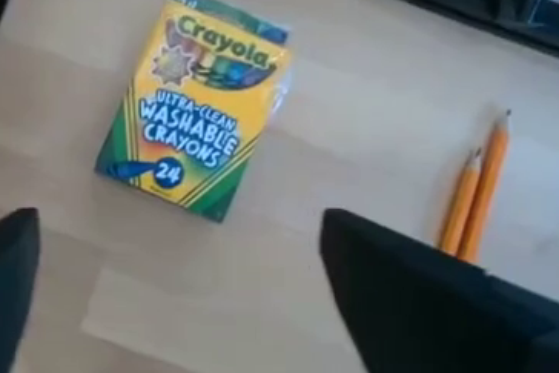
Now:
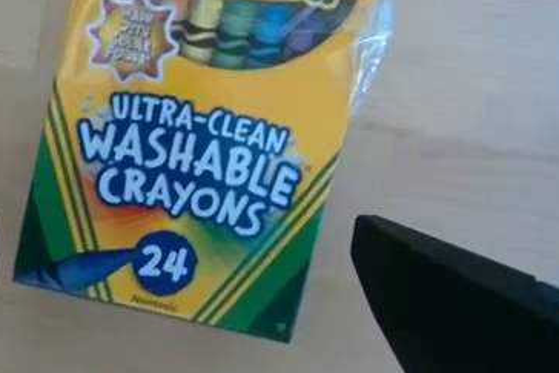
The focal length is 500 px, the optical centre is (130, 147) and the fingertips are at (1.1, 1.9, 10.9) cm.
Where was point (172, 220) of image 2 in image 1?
[175, 152]
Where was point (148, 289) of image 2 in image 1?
[158, 184]
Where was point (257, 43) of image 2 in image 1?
[228, 78]
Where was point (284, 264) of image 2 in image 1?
[225, 184]
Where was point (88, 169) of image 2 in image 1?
[140, 122]
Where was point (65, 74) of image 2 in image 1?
[138, 76]
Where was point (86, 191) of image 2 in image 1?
[138, 132]
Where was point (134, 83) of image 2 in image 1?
[168, 86]
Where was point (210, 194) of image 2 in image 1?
[195, 144]
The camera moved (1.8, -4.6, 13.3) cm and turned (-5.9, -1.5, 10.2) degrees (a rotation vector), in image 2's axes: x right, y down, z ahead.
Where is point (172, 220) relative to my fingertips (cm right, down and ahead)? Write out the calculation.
Match in image 1: (175, 152)
Lens distortion: small
Without the rotation = (175, 152) rotated by (5.9, 1.5, -10.2) degrees = (184, 91)
Parallax in y = 91 - 220 = -129 px
Pixels from centre = 91 - 147 = -56 px
Depth = (focal length · move down - pixels from centre · move ahead) / parallax = (500 · (-4.6) - (-56) · 13.3) / (-129) = (-2300 - (-744.8)) / (-129) = -1555.2 / (-129) = 12.1 cm
Right of the camera = (x - centre x) · depth / focal length = (172 - 130) · 12.1 / 500 = 1.0 cm
Down from the camera = (y - centre y) · depth / focal length = (220 - 147) · 12.1 / 500 = 1.8 cm
Offset = (right, down, depth) - fingertips = (1.0, 1.8, 12.1) - (1.1, 1.9, 10.9) = (-0.1, -0.1, 1.2) cm
Between the fingers? maybe
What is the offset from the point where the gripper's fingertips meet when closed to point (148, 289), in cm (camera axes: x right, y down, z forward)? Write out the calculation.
Match in image 1: (158, 184)
Lens distortion: small
Without the rotation = (158, 184) rotated by (5.9, 1.5, -10.2) degrees = (173, 126)
Parallax in y = 126 - 289 = -163 px
Pixels from centre = 126 - 147 = -21 px
Depth = (focal length · move down - pixels from centre · move ahead) / parallax = (500 · (-4.6) - (-21) · 13.3) / (-163) = (-2300 - (-279.3)) / (-163) = -2020.7 / (-163) = 12.4 cm
Right of the camera = (x - centre x) · depth / focal length = (148 - 130) · 12.4 / 500 = 0.4 cm
Down from the camera = (y - centre y) · depth / focal length = (289 - 147) · 12.4 / 500 = 3.5 cm
Offset = (right, down, depth) - fingertips = (0.4, 3.5, 12.4) - (1.1, 1.9, 10.9) = (-0.7, 1.6, 1.5) cm
Between the fingers? no
